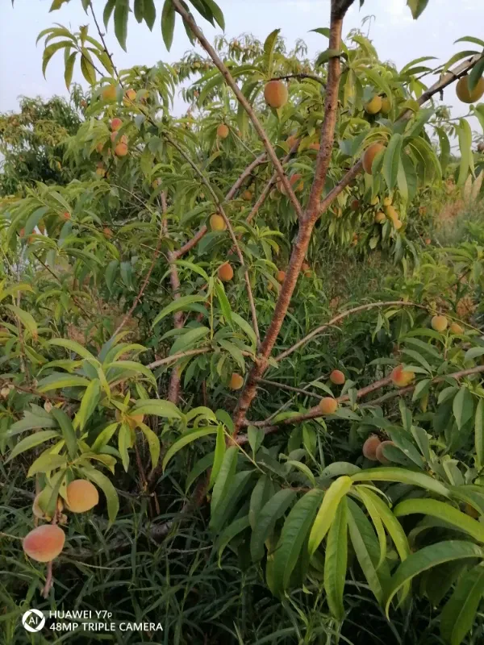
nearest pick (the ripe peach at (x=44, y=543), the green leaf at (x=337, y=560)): The green leaf.
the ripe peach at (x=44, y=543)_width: 6 cm.
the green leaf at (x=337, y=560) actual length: 13 cm.
